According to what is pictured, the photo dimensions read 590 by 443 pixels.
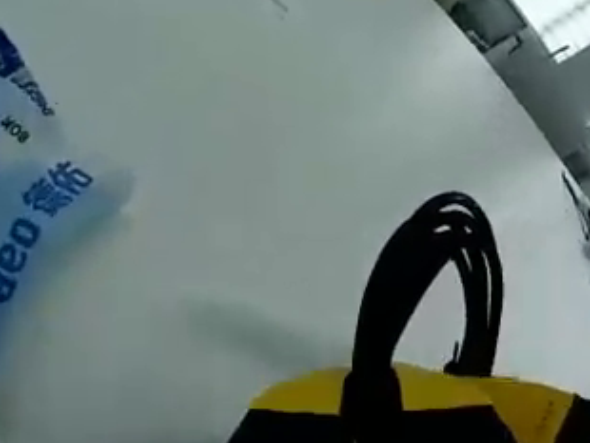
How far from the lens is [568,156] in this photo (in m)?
2.036

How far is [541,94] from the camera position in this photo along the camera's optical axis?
237.0cm

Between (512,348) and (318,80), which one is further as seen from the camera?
(512,348)

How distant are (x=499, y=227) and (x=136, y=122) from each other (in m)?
0.414

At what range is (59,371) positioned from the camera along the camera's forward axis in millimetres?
118

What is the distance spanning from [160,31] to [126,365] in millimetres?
185

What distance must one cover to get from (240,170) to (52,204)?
0.114 meters

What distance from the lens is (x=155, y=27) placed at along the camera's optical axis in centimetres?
21.3

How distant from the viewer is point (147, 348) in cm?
14.4

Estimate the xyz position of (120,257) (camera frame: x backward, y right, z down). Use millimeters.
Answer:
(-153, -72, 15)

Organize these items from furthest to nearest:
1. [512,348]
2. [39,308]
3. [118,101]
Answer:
[512,348] > [118,101] > [39,308]

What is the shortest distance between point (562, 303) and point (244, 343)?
21.00 inches

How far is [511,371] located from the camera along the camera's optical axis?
31.1 centimetres

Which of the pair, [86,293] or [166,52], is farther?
[166,52]

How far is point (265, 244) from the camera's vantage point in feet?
0.674

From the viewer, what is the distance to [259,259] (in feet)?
0.653

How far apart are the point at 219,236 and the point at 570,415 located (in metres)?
0.173

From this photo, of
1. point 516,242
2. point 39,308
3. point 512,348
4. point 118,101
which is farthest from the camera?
point 516,242

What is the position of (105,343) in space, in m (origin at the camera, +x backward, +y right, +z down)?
(-0.134, -0.073, 0.046)

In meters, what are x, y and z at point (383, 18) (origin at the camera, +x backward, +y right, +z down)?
(-0.490, 0.113, -0.279)

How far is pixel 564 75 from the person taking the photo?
7.400 feet

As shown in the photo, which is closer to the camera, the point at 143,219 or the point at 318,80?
the point at 143,219

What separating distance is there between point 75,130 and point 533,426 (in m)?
0.230
